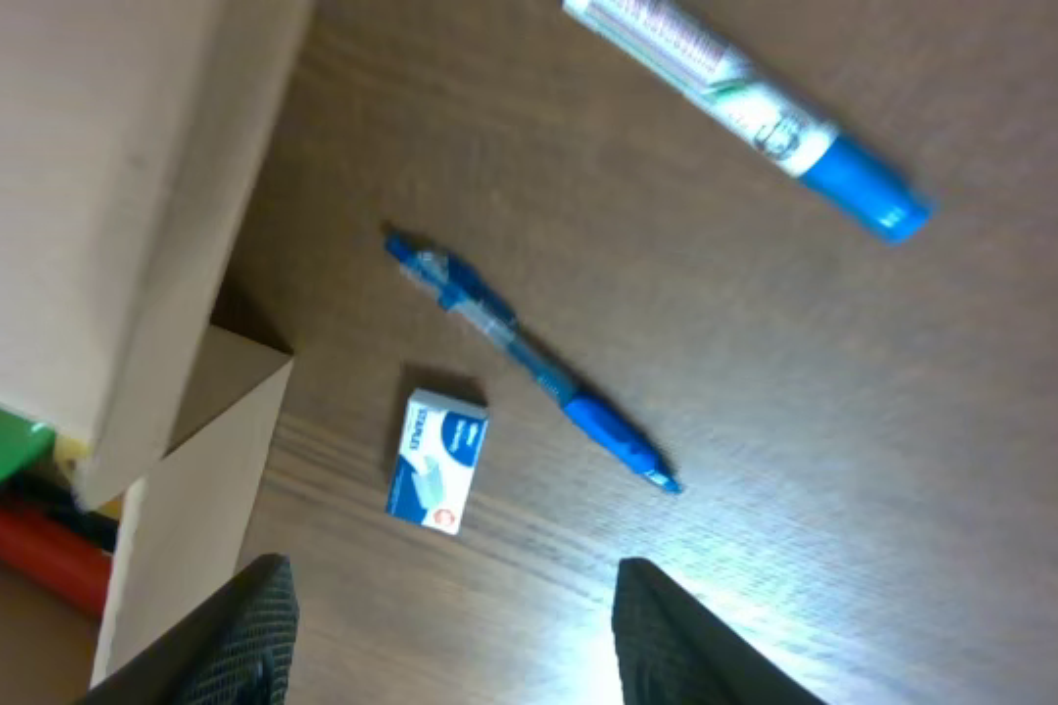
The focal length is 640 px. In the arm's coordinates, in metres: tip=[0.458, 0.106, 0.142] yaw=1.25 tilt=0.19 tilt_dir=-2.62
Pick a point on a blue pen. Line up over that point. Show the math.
Blue pen: at (451, 281)
Going straight down, the gripper lands at: (515, 327)
Error right in the image ≈ -0.024 m
Error up in the image ≈ 0.017 m
Image right, in the arm's axes = (cos(yaw), sin(yaw)) = (cos(1.25), sin(1.25)) = (0.315, 0.949)
Image up, in the arm's axes = (-sin(yaw), cos(yaw)) = (-0.949, 0.315)
Move = error right · image right + error up · image up = -0.024 · (0.315, 0.949) + 0.017 · (-0.949, 0.315) = (-0.024, -0.017) m
New position = tip + move = (0.458, 0.106) + (-0.024, -0.017) = (0.434, 0.089) m
Length of the move = √((-0.024)² + (-0.017)²) = 0.029 m
Lined up before moving (within 0.02 m)? 0.029 ≥ 0.02, so no
